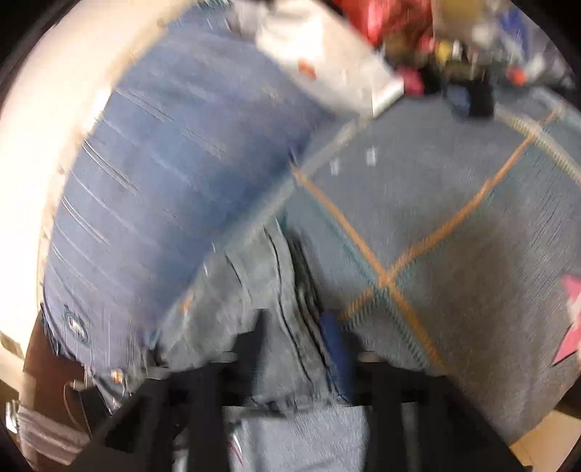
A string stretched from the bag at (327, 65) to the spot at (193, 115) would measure 26.1 centimetres.
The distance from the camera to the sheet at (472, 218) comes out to 12.7 centimetres.
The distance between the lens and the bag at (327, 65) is 21.5 centimetres.
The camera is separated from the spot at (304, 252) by 22.9 centimetres.
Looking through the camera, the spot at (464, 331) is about 10.6 centimetres away.
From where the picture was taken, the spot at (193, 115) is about 32.9 centimetres away.
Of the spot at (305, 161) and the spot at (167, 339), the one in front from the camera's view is the spot at (305, 161).
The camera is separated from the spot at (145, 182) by 36.2 centimetres.
